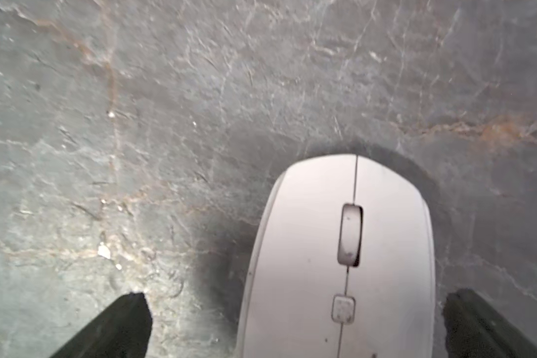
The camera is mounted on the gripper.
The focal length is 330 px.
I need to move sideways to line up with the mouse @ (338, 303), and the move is 1 centimetre right.
